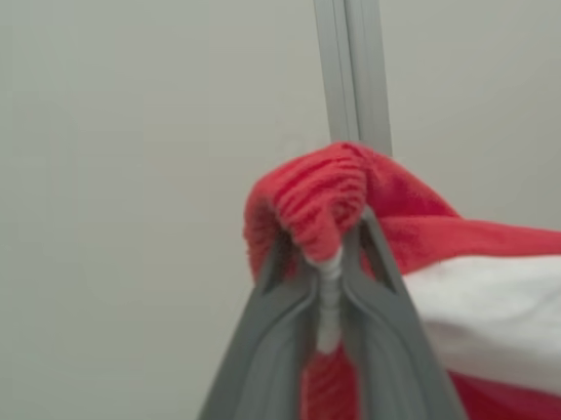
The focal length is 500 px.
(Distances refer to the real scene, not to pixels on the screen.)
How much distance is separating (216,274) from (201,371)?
9.6cm

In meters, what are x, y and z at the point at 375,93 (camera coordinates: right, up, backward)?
(0.095, 0.115, -0.489)

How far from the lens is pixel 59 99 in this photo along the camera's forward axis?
423 millimetres

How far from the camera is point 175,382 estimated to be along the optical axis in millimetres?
495

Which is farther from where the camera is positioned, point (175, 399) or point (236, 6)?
point (175, 399)

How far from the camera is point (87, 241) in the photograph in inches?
17.79

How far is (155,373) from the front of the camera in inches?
19.26

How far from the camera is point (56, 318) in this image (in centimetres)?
46.0

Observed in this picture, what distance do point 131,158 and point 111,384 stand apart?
20.7 centimetres

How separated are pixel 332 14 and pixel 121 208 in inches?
10.13

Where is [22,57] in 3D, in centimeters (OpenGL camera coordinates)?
(-20.0, 11.9, -41.0)

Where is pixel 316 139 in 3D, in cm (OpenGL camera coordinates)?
(3.5, 6.7, -47.8)

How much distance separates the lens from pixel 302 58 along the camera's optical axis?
0.46 meters

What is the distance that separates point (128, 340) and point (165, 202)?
0.13m

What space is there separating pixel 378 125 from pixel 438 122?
0.221ft

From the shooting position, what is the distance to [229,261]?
1.584 ft

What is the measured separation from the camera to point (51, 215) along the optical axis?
441mm

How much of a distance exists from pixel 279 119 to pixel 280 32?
7.8cm

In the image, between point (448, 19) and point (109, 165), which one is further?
point (448, 19)

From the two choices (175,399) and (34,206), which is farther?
(175,399)

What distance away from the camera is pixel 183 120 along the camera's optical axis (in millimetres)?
448
